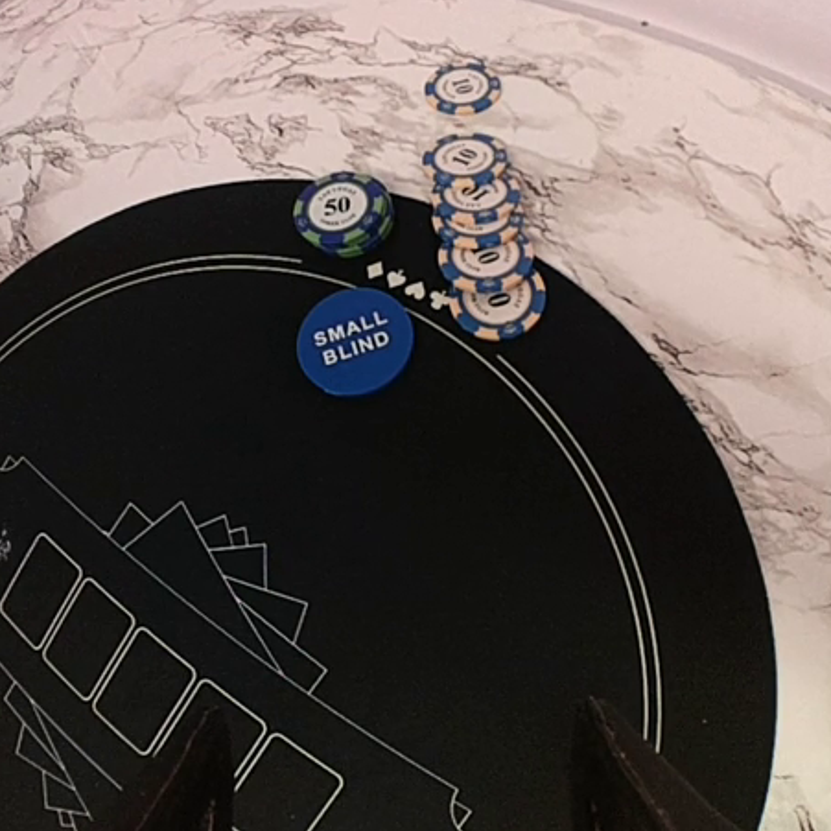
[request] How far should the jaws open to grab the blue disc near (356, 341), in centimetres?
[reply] 4.8 cm
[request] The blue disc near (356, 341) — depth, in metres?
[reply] 0.258 m
